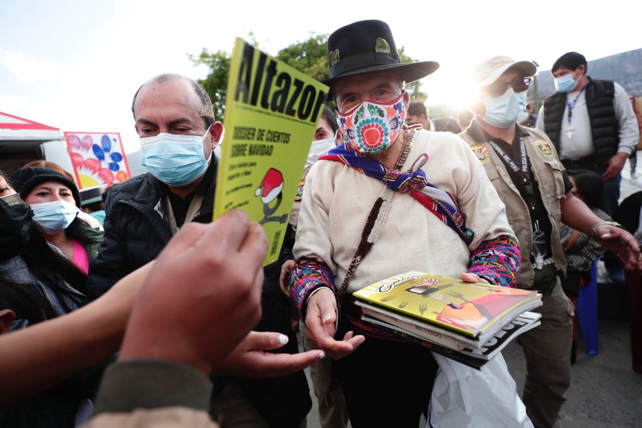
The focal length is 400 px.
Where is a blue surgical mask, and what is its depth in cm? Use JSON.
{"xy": [175, 157], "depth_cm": 91.1}
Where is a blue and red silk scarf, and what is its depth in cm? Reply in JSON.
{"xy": [407, 186], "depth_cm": 83.2}
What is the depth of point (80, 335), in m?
0.489
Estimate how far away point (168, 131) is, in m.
0.921
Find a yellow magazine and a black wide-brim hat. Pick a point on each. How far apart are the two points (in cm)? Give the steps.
Yellow magazine: pixel (266, 138), depth ≈ 49.3 cm
Black wide-brim hat: pixel (370, 52), depth ≈ 86.8 cm
Offset across the image ≈ 31.0 cm
Depth offset = 86.8 - 49.3 = 37.5 cm
Distance = sqrt(offset across the image^2 + depth offset^2) = sqrt(31.0^2 + 37.5^2) = 48.7 cm
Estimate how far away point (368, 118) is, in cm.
86.9
